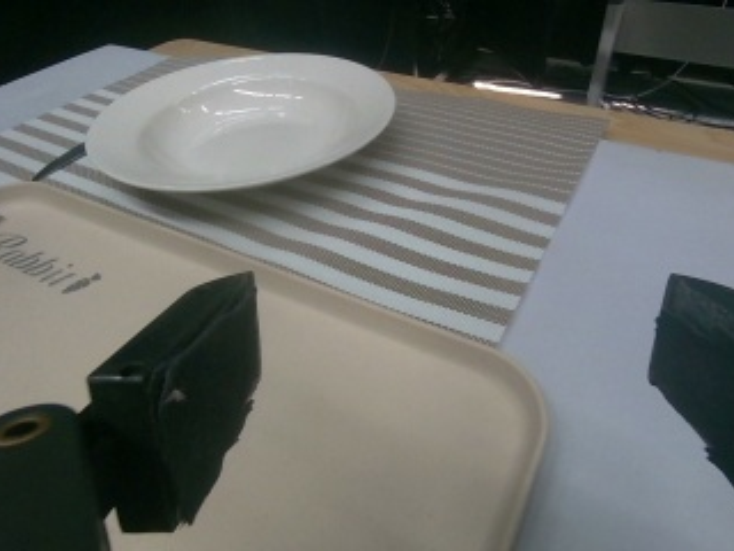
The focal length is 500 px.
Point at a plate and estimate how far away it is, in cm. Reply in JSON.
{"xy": [241, 120], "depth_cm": 40.3}
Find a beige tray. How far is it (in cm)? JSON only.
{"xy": [386, 453], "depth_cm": 19.6}
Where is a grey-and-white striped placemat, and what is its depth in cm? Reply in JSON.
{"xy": [418, 223], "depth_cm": 30.5}
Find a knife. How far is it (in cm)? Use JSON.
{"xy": [60, 164], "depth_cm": 37.5}
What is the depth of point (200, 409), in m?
0.07
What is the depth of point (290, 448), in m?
0.20
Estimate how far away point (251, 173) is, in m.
0.34
